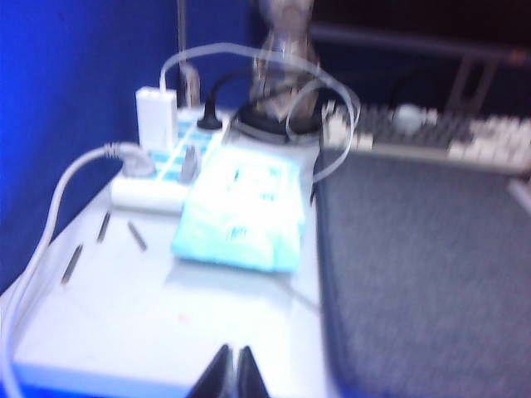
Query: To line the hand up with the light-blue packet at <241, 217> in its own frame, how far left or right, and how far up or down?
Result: Left 2.1 centimetres, down 10.1 centimetres.
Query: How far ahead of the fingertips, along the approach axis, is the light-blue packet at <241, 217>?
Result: 22.7 centimetres.
